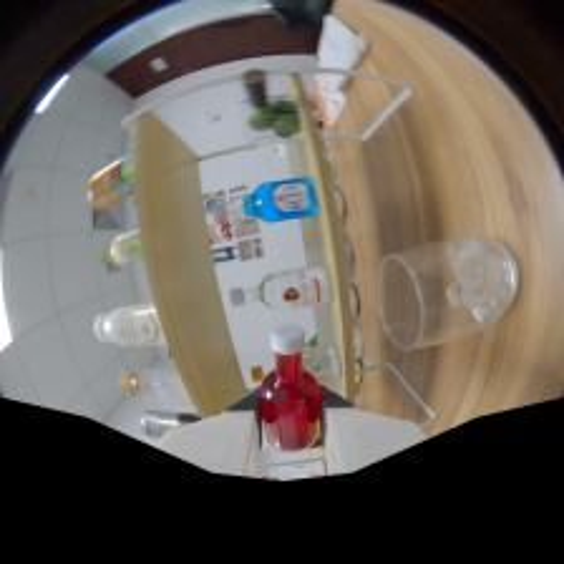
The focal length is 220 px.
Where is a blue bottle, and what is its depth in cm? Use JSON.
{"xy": [295, 197], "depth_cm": 18.3}
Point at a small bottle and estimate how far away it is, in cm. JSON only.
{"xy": [300, 285], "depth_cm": 20.1}
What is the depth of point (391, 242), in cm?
35.8
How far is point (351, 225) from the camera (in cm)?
55.9
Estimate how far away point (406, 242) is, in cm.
30.7
